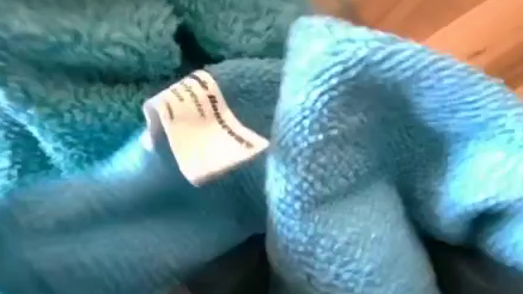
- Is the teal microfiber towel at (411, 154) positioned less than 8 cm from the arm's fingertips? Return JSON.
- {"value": true}
